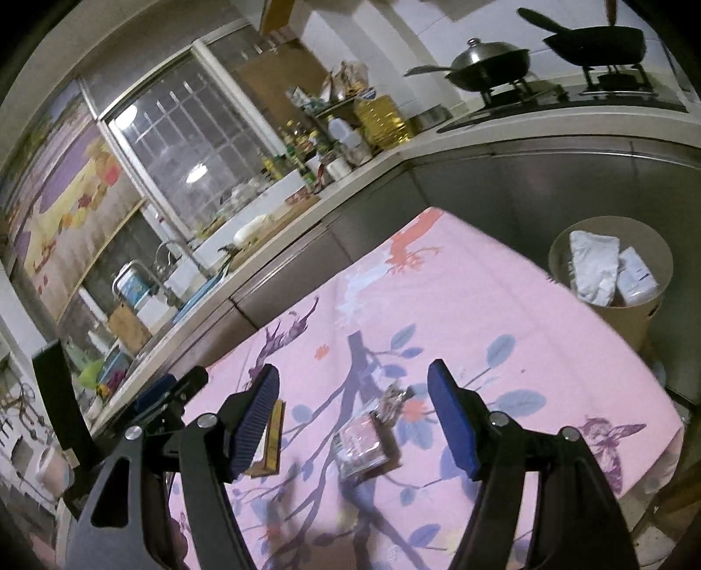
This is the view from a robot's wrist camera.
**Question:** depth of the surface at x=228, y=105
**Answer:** 45.4 inches, roughly.

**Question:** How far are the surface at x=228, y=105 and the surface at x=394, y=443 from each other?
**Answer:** I'd say 69.0 inches.

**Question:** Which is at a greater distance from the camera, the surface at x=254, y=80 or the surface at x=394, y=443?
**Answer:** The surface at x=254, y=80, I'd say.

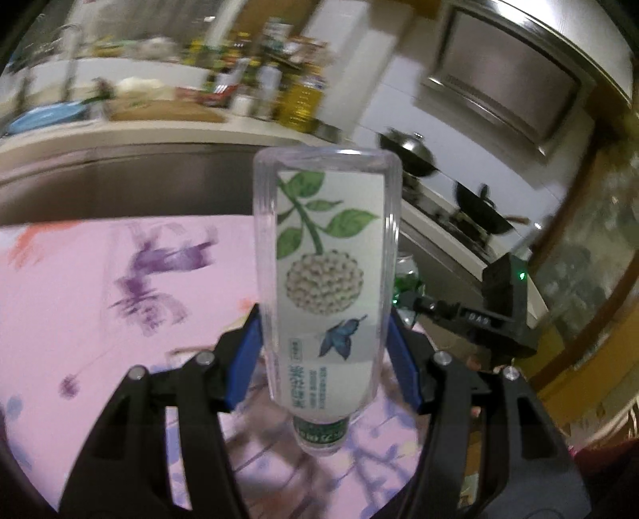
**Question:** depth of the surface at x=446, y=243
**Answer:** 27.9 inches, roughly.

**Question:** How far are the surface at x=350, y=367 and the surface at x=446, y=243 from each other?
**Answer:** I'd say 28.6 inches.

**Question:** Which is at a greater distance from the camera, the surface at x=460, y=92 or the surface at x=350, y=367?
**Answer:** The surface at x=460, y=92, I'd say.

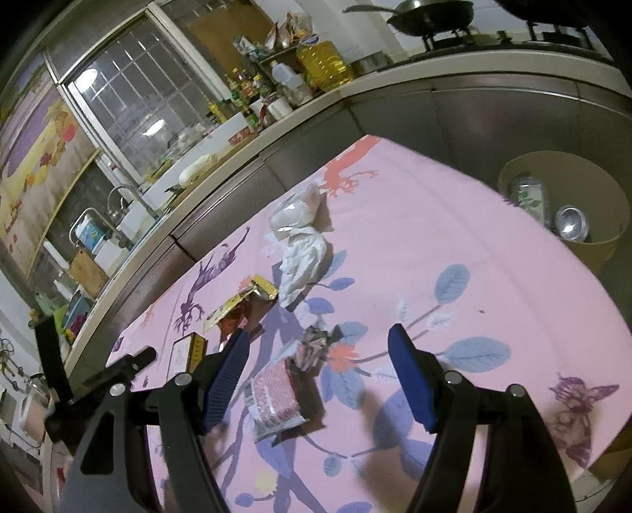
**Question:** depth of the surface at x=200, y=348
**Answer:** 11.5 inches, roughly.

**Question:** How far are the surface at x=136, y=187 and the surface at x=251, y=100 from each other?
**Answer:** I'd say 30.2 inches.

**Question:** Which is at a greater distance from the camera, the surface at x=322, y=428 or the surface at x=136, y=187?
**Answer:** The surface at x=136, y=187, I'd say.

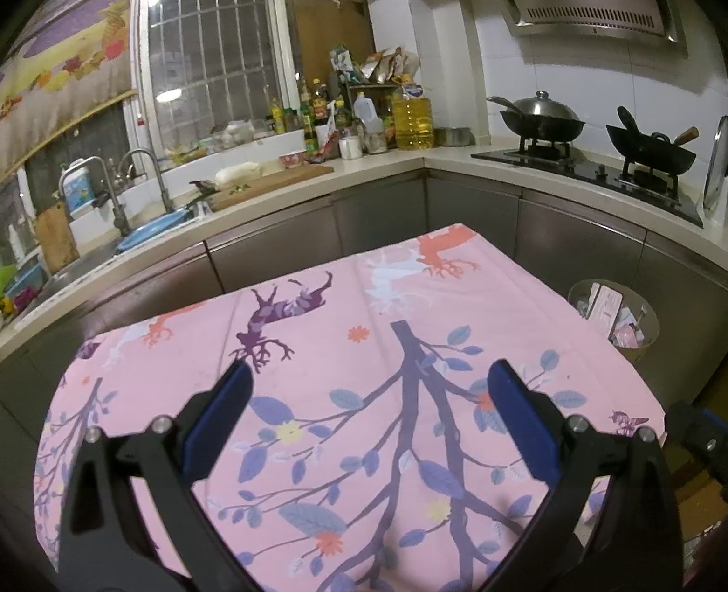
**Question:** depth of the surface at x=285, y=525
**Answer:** 8.3 inches, roughly.

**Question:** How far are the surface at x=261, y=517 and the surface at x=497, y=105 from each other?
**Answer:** I'd say 60.1 inches.

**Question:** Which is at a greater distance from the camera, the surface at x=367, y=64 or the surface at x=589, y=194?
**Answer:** The surface at x=367, y=64, I'd say.

